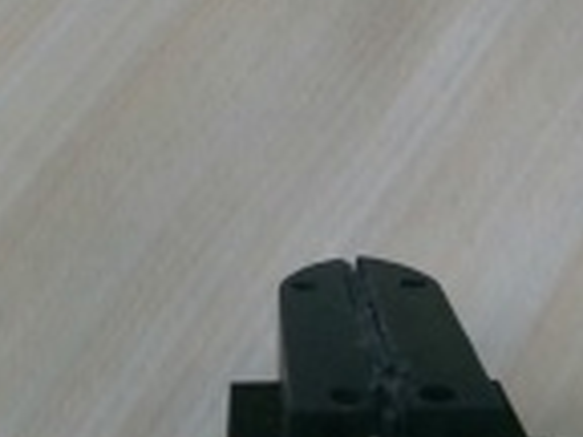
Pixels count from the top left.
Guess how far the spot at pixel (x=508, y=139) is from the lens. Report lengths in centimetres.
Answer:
13.8 centimetres.
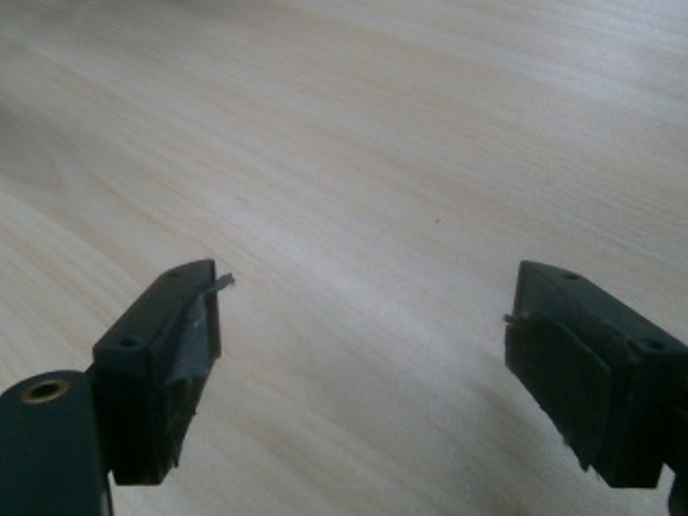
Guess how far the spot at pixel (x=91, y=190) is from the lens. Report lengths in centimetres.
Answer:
17.9 centimetres.
